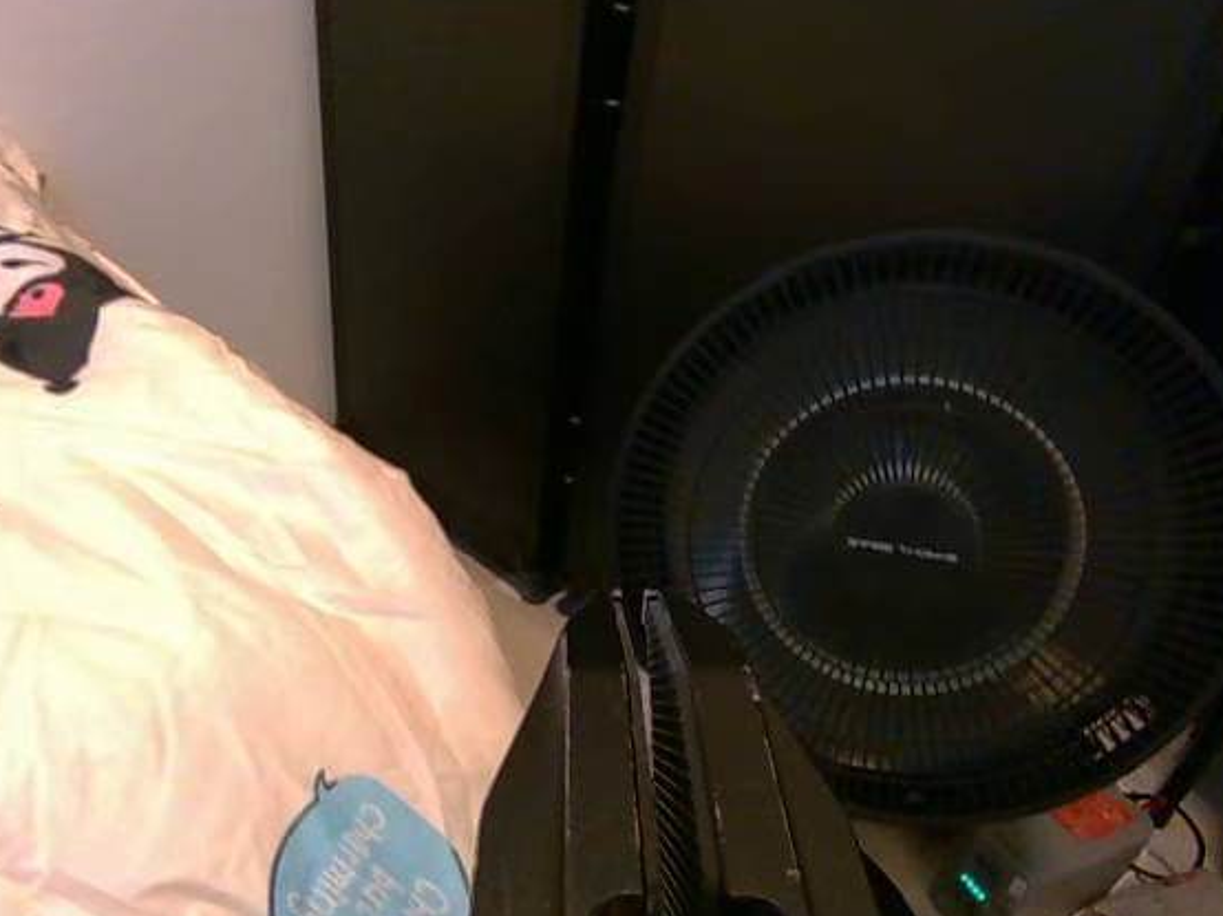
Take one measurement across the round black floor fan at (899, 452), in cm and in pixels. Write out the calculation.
Actual size ~ 33.8 cm
Endpoints: (739, 294), (1179, 729)
Apparent size = sqrt((1179 - 739)**2 + (729 - 294)**2) = 619 px
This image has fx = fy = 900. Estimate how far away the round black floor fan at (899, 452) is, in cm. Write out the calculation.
Distance = focal length * actual size / apparent size = 900 * 33.8 / 619 = 49.1 cm
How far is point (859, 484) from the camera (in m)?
0.528
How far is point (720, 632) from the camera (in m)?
0.091
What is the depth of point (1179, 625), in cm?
48.7
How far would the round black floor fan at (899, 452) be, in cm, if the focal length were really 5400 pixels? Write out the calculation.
Distance = focal length * actual size / apparent size = 5400 * 33.8 / 619 = 294.9 cm
